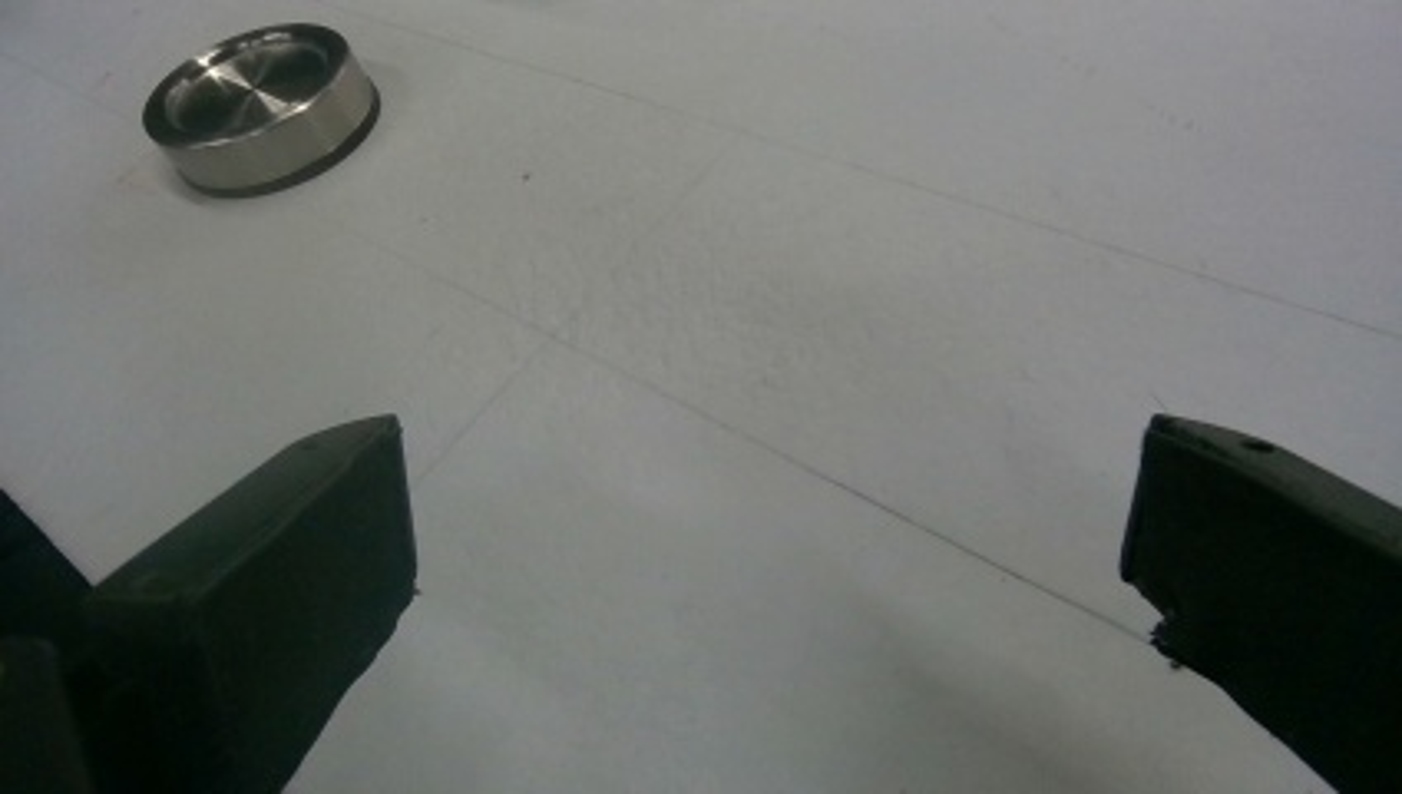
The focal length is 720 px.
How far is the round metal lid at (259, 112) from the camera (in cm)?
22.7
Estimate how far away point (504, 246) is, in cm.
20.9
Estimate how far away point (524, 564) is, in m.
0.154
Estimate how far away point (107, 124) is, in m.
0.276
